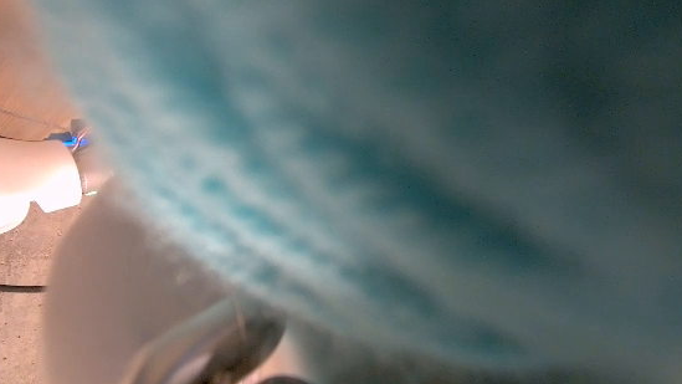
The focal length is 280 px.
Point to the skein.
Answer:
(421, 144)

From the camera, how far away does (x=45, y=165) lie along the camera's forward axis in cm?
26.8

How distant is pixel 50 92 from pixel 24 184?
14.33 inches

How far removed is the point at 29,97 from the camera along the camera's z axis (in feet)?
1.604

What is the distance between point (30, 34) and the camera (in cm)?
35.2

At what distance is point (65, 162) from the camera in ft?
0.919

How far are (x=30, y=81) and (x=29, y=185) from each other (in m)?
0.349

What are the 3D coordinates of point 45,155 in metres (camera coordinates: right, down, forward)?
(-0.322, -0.036, 0.270)

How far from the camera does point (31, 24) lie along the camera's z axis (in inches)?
13.23

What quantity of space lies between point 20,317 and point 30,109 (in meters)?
0.536

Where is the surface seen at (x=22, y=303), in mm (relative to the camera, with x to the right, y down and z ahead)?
(-871, 282, 678)

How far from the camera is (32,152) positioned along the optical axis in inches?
10.44

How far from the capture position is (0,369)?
63.4cm

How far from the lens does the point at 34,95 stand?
18.99 inches
